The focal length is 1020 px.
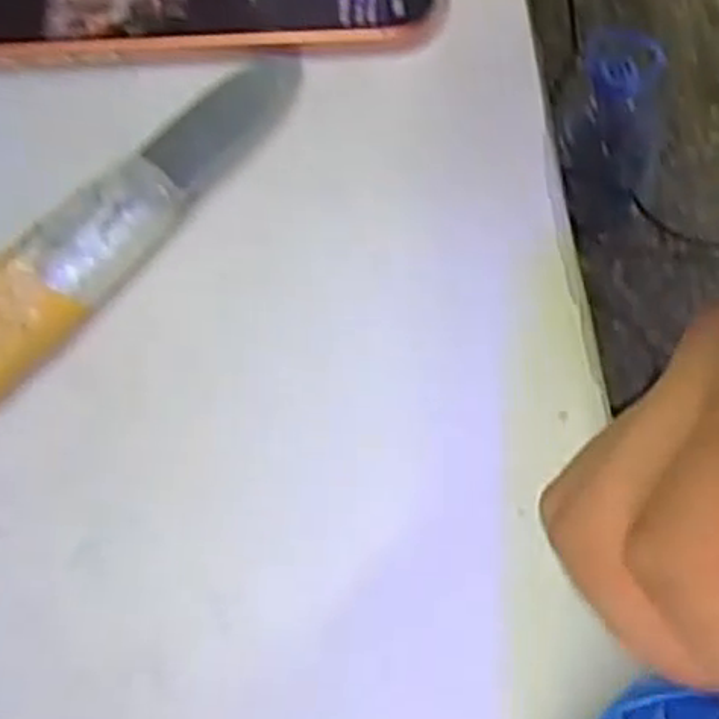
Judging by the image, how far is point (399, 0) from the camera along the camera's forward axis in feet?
0.986

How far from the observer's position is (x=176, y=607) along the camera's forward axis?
0.280 metres

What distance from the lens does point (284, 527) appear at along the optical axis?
0.923 ft

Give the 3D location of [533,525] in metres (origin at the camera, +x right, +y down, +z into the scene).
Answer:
(0.047, 0.044, 0.273)

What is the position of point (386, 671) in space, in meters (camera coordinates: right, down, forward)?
(0.008, 0.080, 0.269)

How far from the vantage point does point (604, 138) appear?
99.3cm

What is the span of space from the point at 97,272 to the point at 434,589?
12.5 cm

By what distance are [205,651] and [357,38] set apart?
17.6 cm

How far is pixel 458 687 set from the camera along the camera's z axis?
10.44 inches

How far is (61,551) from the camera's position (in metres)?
0.288

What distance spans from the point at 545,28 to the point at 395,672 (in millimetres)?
1025

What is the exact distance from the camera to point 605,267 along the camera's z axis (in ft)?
3.377

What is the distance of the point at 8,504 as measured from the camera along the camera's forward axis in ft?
0.961

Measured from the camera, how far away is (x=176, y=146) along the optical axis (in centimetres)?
30.1

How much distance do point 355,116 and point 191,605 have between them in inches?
5.65

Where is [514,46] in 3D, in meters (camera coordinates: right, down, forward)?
(0.047, -0.095, 0.303)

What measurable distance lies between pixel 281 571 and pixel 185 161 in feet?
0.388

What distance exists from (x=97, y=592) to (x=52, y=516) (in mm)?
24
